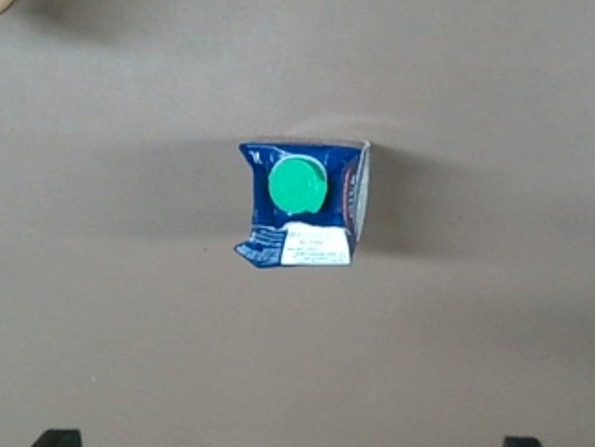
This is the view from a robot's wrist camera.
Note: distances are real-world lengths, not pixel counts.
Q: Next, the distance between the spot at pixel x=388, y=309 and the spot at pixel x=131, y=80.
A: 29.1 cm
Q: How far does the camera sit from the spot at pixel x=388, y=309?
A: 60.7 cm
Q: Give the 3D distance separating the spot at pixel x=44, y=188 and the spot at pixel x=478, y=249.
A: 37.4 cm
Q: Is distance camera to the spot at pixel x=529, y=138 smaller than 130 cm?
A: Yes
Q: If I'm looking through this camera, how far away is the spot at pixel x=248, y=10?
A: 58.4 cm
